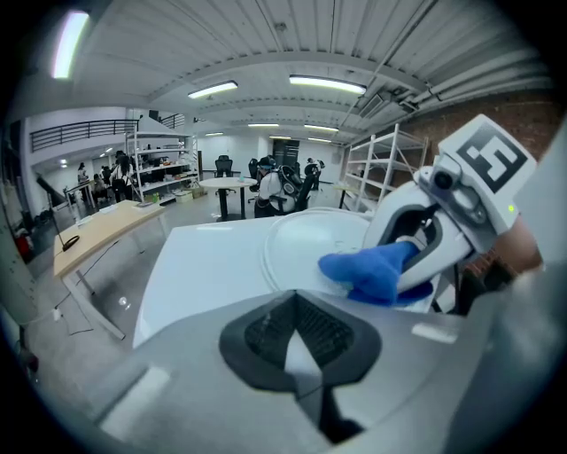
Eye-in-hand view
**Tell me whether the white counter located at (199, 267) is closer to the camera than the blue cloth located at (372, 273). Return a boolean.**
false

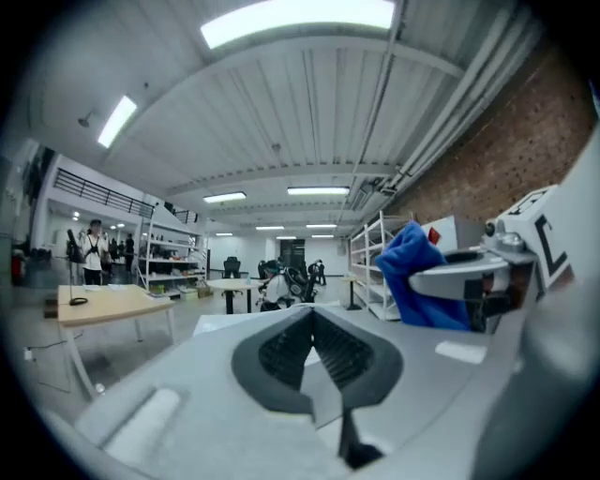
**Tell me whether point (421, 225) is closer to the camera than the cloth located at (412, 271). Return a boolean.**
false

